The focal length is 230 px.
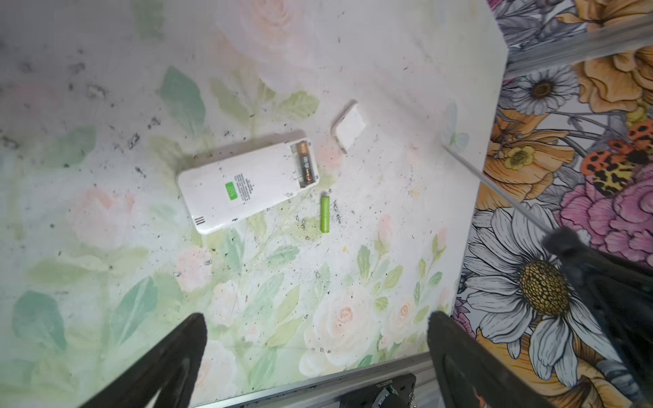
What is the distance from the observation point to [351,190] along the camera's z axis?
0.313 meters

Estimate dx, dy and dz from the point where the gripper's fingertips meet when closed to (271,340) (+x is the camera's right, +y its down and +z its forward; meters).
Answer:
(-0.053, 0.106, 0.171)

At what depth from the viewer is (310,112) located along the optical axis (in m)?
0.265

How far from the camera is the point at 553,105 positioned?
551mm

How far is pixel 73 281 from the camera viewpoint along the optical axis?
16.6 centimetres

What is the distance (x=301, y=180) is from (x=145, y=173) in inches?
5.38

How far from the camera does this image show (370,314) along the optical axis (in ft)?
1.190

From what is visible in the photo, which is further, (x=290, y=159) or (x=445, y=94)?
(x=445, y=94)

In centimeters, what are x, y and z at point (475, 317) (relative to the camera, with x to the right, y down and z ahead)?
(39.9, 28.7, 57.9)

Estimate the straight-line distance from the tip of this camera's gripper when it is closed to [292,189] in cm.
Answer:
16.1

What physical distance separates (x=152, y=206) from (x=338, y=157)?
0.659 ft

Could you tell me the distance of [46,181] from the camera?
0.503 feet

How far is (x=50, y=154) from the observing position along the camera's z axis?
6.03 inches

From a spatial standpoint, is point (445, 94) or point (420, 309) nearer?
point (445, 94)

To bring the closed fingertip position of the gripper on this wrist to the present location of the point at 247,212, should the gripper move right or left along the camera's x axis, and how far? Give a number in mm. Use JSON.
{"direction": "left", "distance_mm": 66}

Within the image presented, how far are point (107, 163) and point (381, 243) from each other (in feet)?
1.086

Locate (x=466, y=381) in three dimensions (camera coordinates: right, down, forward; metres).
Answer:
(0.048, 0.057, 0.074)

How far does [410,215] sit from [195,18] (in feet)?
1.230

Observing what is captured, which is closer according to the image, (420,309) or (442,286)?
(420,309)

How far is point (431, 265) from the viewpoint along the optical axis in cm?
45.7

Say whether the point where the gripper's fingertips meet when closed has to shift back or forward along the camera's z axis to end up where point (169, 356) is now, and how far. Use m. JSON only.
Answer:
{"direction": "back", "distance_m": 0.022}

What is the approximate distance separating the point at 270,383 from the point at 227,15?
366 mm

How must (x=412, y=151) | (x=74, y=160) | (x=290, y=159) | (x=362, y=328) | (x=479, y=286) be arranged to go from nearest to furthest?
(x=74, y=160) < (x=290, y=159) < (x=362, y=328) < (x=412, y=151) < (x=479, y=286)

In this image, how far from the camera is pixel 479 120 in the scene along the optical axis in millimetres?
516

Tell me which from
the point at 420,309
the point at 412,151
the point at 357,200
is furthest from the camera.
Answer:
the point at 420,309

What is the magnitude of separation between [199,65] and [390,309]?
0.416m

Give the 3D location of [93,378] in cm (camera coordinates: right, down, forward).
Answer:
(-17.5, 13.3, 17.8)
